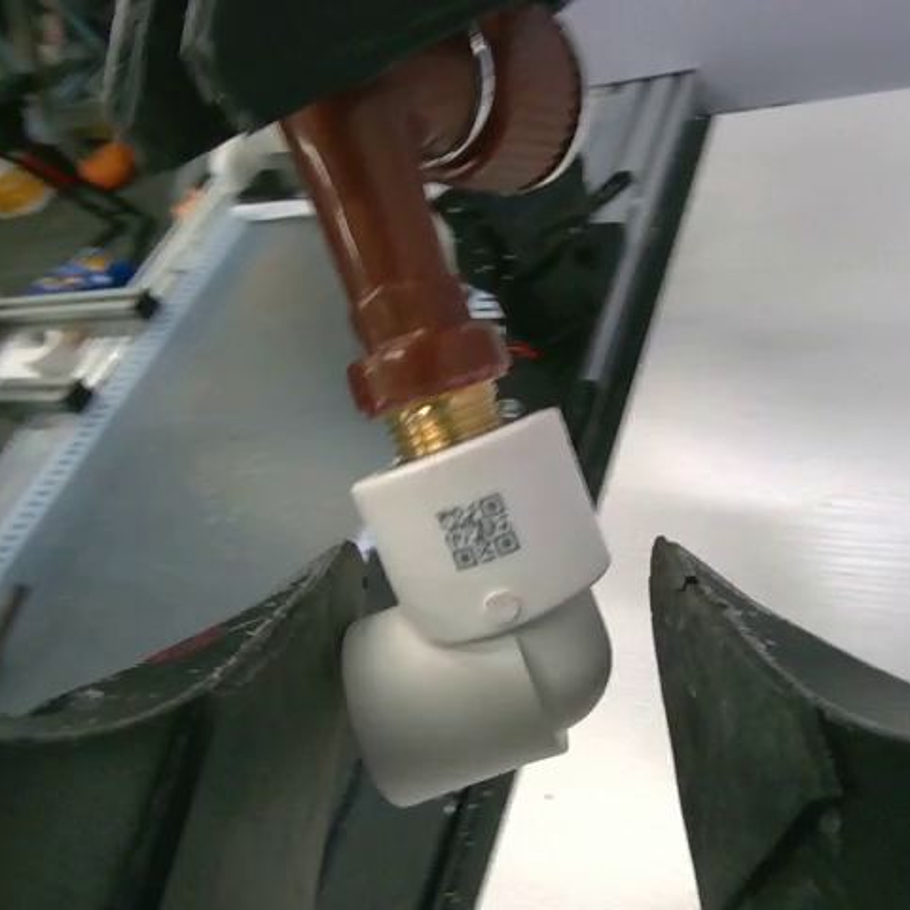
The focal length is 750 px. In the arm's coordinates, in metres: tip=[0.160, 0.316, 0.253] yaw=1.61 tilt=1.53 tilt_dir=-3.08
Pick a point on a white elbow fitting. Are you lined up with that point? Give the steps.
White elbow fitting: pixel (473, 677)
Spot straight below the gripper: (510, 561)
Offset right in the image ≈ 0.000 m
Offset up in the image ≈ -0.030 m
Image right, in the arm's axes = (cos(yaw), sin(yaw)) = (cos(1.61), sin(1.61)) = (-0.039, 0.999)
Image up, in the arm's axes = (-sin(yaw), cos(yaw)) = (-0.999, -0.039)
Move = offset right × image right + offset up × image up = 0.000 × (-0.039, 0.999) + (-0.030) × (-0.999, -0.039) = (0.030, 0.001) m
Goal = tip + move = (0.160, 0.316) + (0.030, 0.001) = (0.190, 0.317) m
Distance to move = √(0.030² + 0.001²) = 0.030 m
Lined up (within 0.02 m)? 0.030 ≥ 0.02, so no
